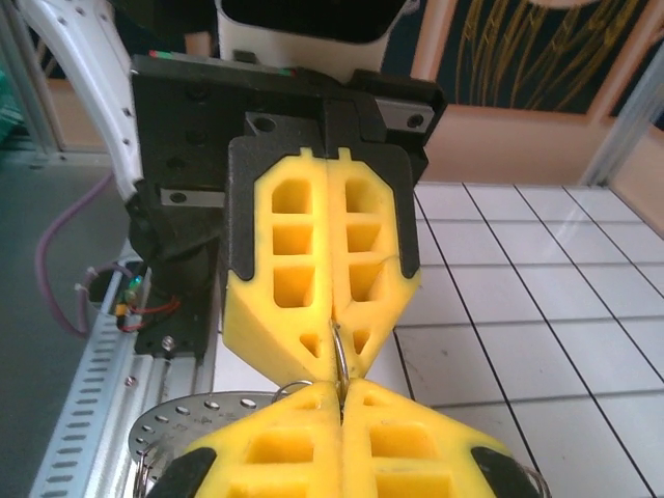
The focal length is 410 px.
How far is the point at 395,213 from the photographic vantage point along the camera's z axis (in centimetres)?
11.5

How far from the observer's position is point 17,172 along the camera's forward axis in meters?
0.61

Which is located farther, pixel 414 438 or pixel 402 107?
pixel 402 107

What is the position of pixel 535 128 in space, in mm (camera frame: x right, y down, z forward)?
(378, -231, 752)

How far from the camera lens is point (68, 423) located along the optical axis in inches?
14.11

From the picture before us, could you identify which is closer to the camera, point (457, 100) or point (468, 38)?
point (468, 38)

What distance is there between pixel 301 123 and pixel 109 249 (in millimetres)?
486

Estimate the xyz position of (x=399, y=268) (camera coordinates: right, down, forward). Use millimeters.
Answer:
(18, 4, 110)

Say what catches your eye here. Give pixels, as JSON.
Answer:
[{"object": "grey round plate", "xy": [192, 423]}]

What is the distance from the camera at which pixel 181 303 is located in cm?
45.4

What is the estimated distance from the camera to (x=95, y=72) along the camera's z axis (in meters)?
0.36

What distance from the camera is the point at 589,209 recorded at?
71.6cm

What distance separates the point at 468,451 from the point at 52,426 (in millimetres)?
414

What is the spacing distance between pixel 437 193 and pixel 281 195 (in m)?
0.62

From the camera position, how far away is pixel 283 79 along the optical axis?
0.12 meters

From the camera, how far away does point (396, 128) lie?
146 mm

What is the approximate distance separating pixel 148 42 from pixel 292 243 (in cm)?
58.6

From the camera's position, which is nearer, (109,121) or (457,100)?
(109,121)
